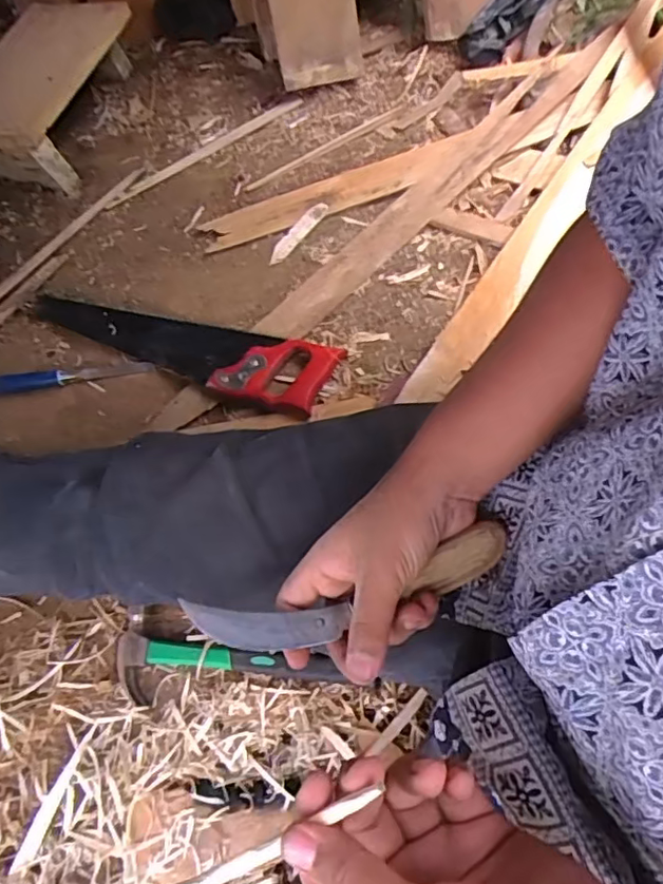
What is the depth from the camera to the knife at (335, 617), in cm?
37.5
